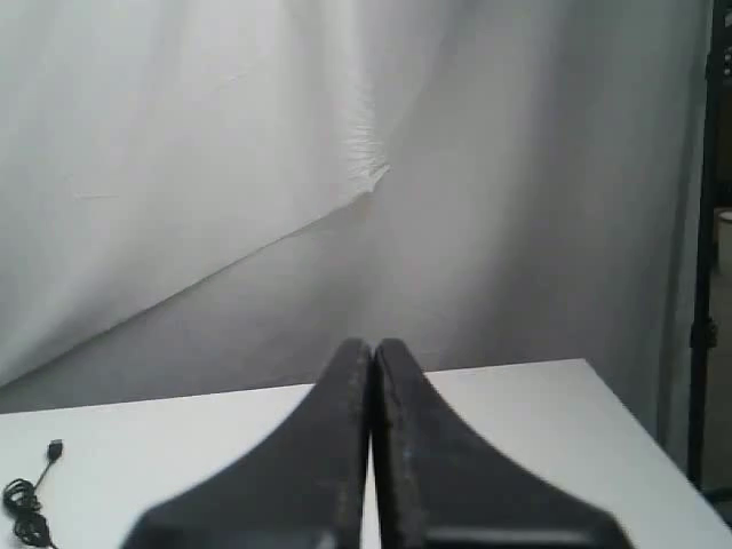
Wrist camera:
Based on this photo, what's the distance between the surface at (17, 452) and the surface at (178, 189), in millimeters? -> 401 millimeters.
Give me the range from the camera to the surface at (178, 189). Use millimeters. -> 851 millimeters.
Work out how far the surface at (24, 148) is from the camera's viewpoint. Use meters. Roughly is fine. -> 0.81 meters.
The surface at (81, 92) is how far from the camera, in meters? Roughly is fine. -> 0.79 meters.
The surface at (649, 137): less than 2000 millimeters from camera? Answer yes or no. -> Yes.
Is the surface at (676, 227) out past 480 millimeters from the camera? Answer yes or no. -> Yes.
